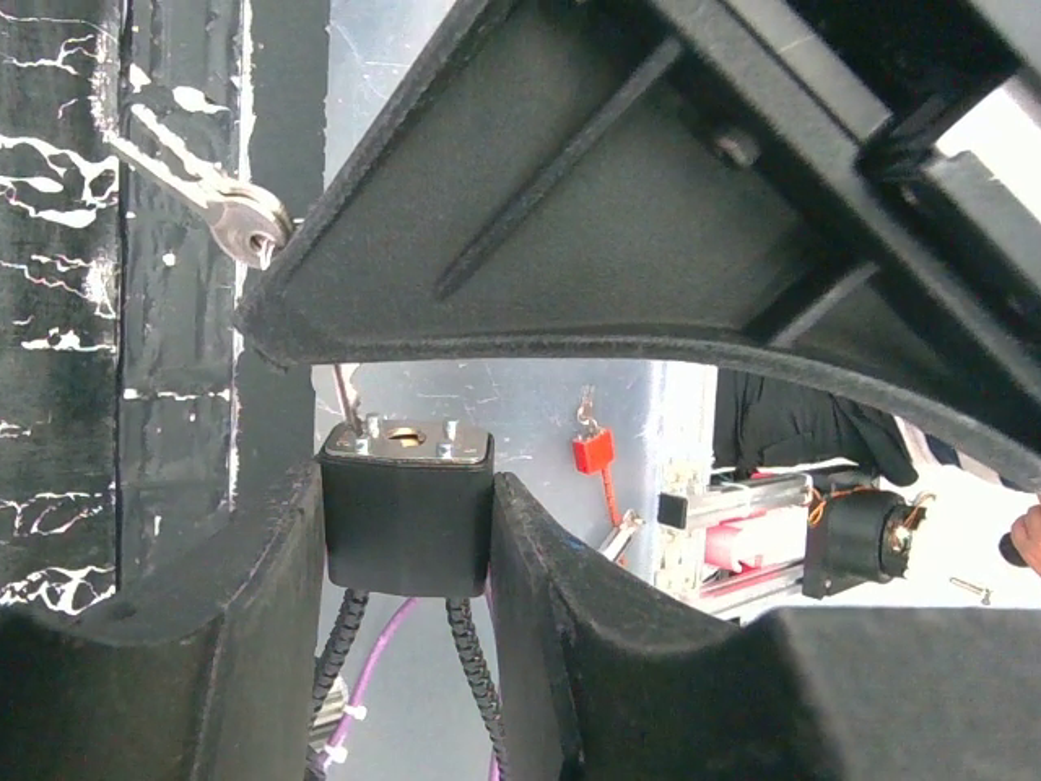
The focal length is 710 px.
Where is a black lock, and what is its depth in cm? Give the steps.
Location: (407, 472)
Edges: (401, 594), (408, 422)
Span in pixels = √((408 - 401)² + (594 - 422)²) = 172 px
Actual span ≈ 3.4 cm
Distance from the camera = focal length · actual span / span in pixels = 710 · 3.4 / 172 = 14.0 cm
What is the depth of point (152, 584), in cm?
8.4
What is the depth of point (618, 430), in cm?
64.6
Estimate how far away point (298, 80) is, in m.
0.428
